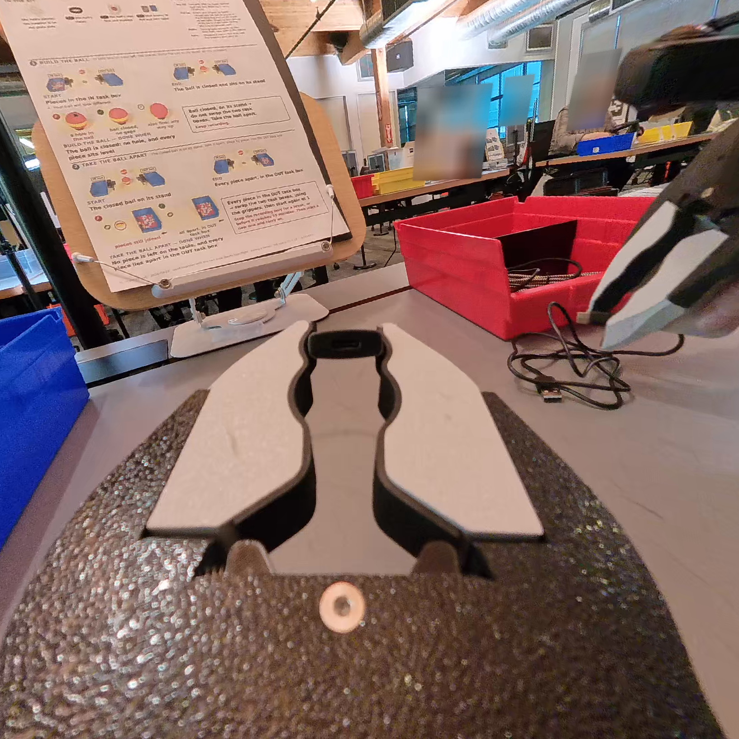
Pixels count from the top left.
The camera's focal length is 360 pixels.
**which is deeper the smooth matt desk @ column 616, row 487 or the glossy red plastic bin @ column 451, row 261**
the glossy red plastic bin

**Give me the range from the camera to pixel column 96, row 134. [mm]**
370 millimeters

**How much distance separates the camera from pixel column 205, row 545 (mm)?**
60 millimeters

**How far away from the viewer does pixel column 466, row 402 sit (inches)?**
4 inches

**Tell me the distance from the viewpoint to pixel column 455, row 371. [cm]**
10 centimeters

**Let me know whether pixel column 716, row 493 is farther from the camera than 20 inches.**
nope

